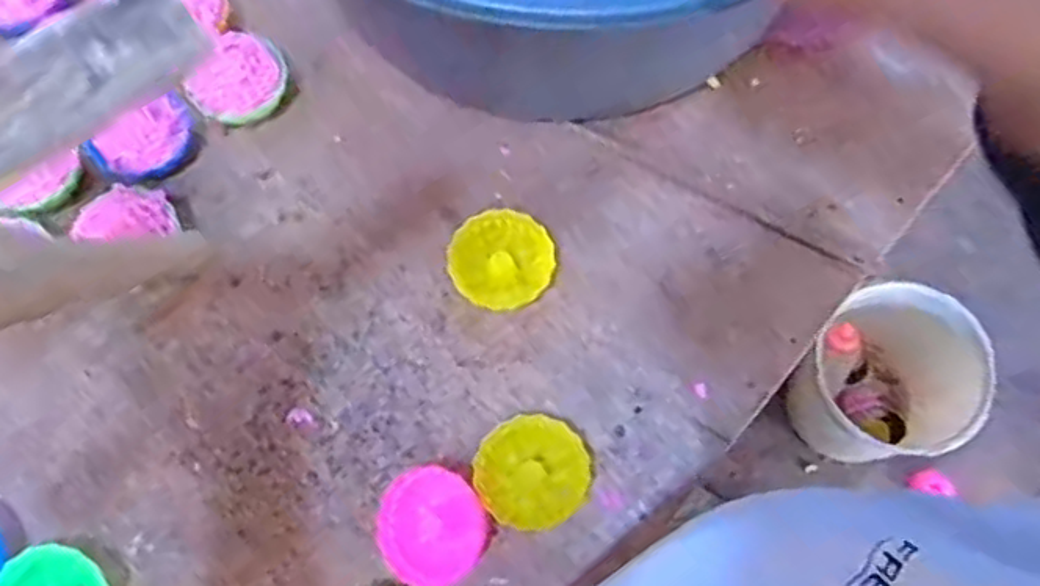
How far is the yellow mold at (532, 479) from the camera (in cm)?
50.8
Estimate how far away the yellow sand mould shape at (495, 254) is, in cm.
55.4
